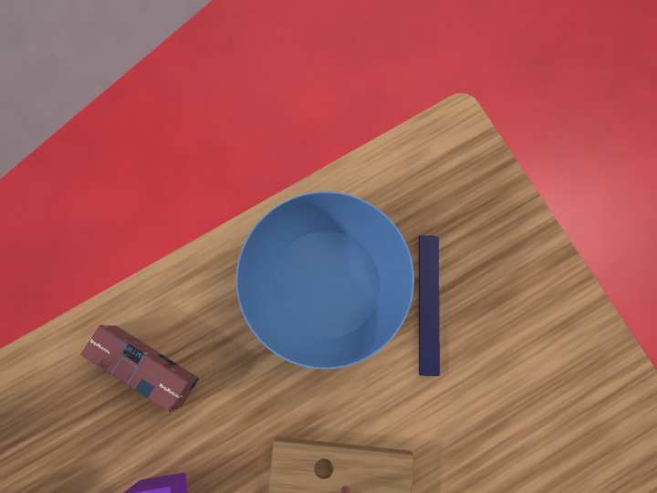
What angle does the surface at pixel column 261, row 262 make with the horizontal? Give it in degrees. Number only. 59
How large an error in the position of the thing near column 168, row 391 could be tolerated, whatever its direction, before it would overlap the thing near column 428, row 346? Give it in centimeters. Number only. 15.5
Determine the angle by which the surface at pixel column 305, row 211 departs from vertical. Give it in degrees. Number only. 21
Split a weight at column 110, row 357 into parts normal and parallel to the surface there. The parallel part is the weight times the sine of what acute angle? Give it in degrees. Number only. 0
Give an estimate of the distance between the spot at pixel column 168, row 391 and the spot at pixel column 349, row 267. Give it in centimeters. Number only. 14.7
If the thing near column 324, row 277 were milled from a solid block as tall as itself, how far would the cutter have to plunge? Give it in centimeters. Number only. 4.5
